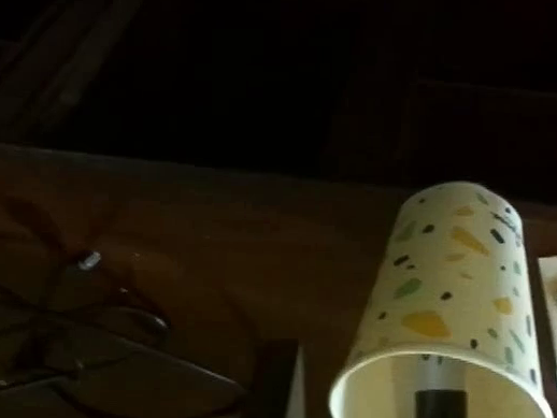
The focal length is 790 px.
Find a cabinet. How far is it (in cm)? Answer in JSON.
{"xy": [282, 249], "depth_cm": 42.0}
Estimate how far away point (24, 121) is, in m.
0.419
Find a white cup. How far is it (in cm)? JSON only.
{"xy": [451, 289], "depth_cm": 30.5}
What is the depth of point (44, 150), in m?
0.399
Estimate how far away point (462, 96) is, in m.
0.472
